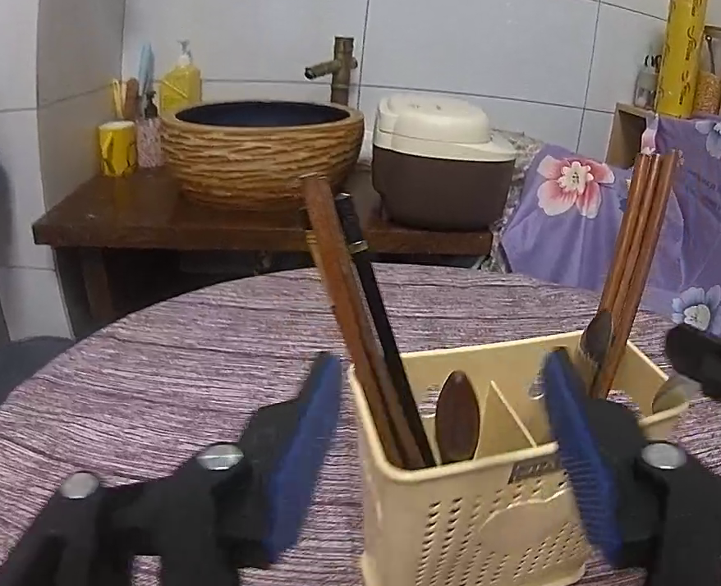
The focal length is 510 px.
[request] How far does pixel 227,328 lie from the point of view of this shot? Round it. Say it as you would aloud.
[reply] Fifty-one centimetres.
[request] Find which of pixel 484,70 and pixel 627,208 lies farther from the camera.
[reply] Pixel 484,70.
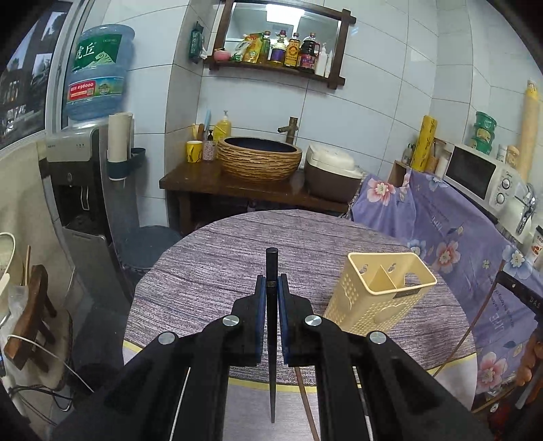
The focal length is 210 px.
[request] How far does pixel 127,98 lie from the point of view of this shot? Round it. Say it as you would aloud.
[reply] Fifty-nine centimetres.
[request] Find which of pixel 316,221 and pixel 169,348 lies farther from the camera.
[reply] Pixel 316,221.
